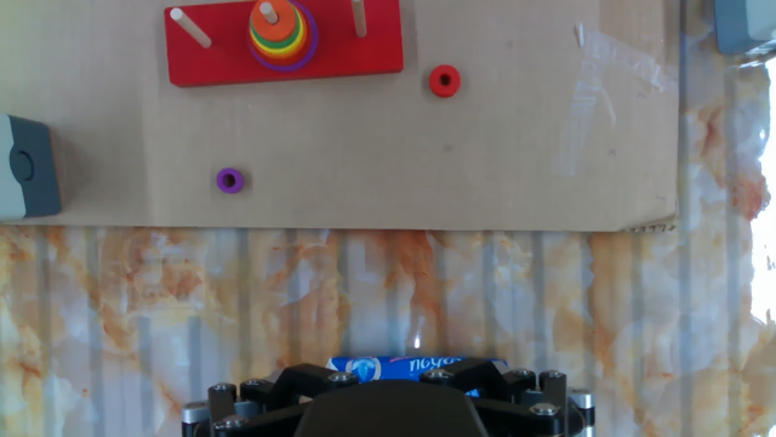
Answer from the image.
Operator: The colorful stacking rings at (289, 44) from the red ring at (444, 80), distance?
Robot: ~12 cm
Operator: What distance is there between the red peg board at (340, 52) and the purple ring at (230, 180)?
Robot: ~13 cm
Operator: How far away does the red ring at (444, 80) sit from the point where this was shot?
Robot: ~43 cm
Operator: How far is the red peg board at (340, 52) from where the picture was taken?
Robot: ~42 cm
